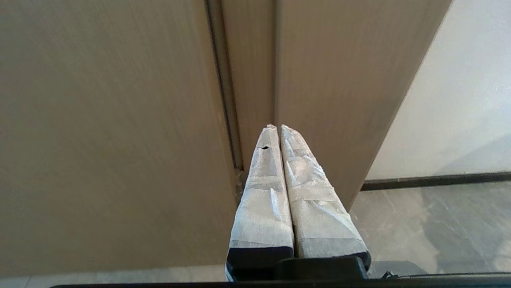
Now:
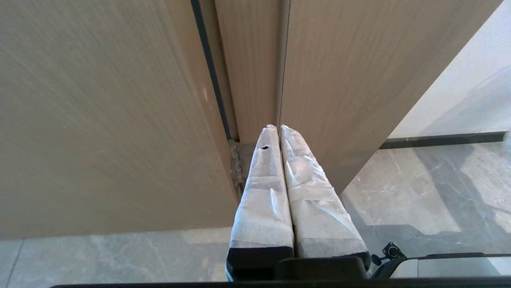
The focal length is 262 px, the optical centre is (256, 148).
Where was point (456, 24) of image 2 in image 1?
[398, 66]
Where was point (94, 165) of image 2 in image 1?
[123, 179]
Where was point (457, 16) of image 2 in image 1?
[397, 61]
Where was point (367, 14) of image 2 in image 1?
[333, 59]
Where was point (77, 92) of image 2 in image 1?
[130, 108]
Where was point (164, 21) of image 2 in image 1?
[199, 58]
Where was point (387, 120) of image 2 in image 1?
[366, 147]
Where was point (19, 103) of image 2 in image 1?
[88, 117]
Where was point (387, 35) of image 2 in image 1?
[350, 74]
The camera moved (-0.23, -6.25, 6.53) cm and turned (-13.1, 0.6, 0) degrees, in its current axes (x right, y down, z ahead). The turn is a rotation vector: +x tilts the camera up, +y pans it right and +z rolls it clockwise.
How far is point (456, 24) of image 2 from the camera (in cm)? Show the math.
In image 1: (398, 66)
Lens distortion: small
Corrected for the turn = (398, 66) rotated by (13.1, -0.6, 0) degrees = (409, -5)
Shift in x = 409 - 456 = -47 px
Pixels from centre = 409 - 256 = 153 px
Depth = (focal length * move right - pixels from centre * move ahead) / shift = (262 * (-0.23) - 153 * 6.53) / (-47) = (-60.26 - 999.09) / (-47) = -1059.35 / (-47) = 22.5 cm
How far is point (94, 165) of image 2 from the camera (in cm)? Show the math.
In image 1: (123, 179)
Lens distortion: small
Corrected for the turn = (123, 179) rotated by (13.1, -0.6, 0) degrees = (120, 119)
Shift in y = 119 - 165 = -46 px
Pixels from centre = 119 - 148 = -29 px
Depth = (focal length * move down - pixels from centre * move ahead) / shift = (262 * (-6.25) - (-29) * 6.53) / (-46) = (-1637.5 - (-189.37)) / (-46) = -1448.13 / (-46) = 31.5 cm
